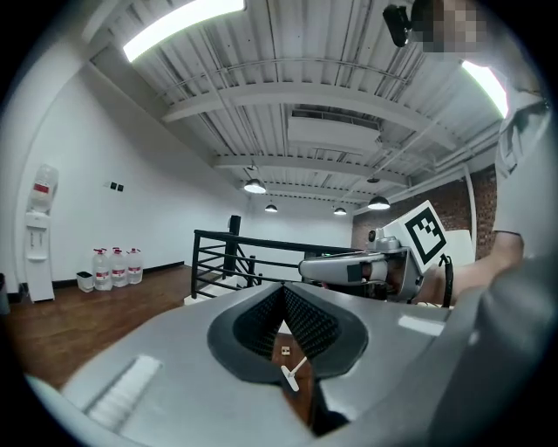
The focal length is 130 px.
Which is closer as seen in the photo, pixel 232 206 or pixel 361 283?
pixel 361 283

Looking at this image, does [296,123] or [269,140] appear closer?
[296,123]

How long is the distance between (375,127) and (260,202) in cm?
593.0

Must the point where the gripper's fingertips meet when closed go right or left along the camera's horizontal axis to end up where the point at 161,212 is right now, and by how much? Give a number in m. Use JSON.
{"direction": "left", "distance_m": 2.285}

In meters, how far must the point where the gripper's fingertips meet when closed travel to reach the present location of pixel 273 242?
1.261

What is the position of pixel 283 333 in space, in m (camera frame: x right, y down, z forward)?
(0.046, 1.232, 1.146)

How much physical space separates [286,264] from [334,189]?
175.13 inches

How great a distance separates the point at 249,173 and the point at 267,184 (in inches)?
37.45

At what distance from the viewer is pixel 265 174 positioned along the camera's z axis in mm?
4434

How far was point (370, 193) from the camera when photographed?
4711 mm

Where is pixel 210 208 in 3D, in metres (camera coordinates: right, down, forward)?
(-2.046, -0.324, 3.640)

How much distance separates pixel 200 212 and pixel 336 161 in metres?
3.826

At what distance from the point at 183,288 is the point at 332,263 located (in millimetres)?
2450

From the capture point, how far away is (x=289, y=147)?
9.372 feet

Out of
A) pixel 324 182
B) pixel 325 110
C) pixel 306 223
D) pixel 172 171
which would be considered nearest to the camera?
pixel 325 110

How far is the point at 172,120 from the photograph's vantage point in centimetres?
158.3

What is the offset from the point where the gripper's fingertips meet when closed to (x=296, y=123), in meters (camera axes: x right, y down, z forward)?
(0.250, -1.476, 1.589)

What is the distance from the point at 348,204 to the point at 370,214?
1.698m

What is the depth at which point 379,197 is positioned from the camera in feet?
8.520

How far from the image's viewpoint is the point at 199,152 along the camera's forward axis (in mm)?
2726

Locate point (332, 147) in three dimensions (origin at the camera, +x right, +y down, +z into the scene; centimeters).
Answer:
(97.0, -131.7, 213.5)

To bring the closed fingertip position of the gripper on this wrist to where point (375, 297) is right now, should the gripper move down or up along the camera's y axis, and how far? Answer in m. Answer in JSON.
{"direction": "down", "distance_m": 0.056}

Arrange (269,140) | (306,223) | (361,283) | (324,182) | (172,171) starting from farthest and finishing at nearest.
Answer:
(306,223), (324,182), (269,140), (172,171), (361,283)

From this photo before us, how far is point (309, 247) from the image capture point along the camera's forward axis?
4.296ft

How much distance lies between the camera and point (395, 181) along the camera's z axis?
2847 mm

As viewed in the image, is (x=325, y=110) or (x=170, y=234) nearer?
(x=325, y=110)

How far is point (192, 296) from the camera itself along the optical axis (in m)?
1.364
